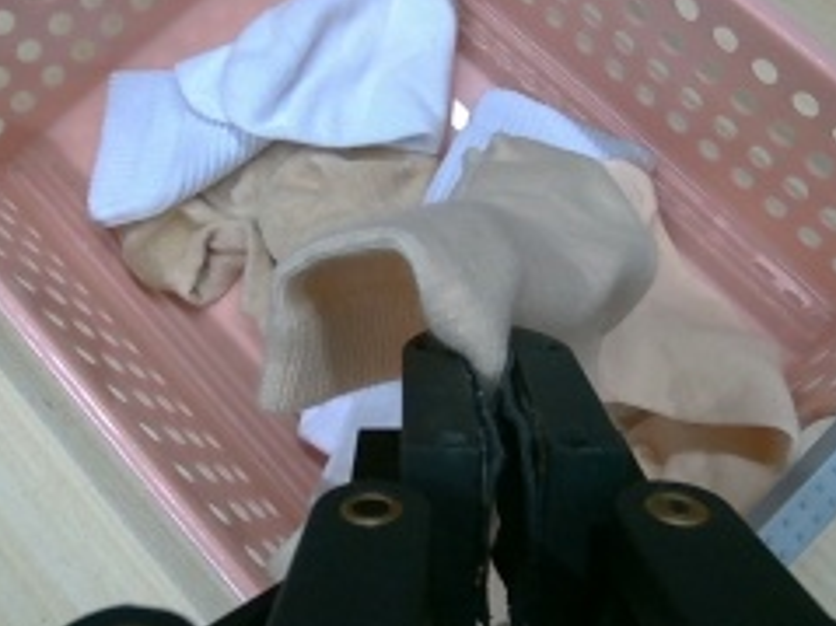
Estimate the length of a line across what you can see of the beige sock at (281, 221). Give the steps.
True size ≈ 10.4 cm
Endpoints: (161, 289), (408, 151)
Apparent size = √((408 − 161)² + (289 − 151)²) = 283 px
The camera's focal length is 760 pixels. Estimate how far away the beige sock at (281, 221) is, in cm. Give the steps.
Distance = focal length × true size / apparent size = 760 × 10.4 / 283 = 27.9 cm
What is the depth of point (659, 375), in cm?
22.1
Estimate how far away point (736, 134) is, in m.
0.25
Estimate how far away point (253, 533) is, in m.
0.21
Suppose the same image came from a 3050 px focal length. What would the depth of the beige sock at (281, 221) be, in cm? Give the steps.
Distance = focal length × true size / apparent size = 3050 × 10.4 / 283 = 112.1 cm
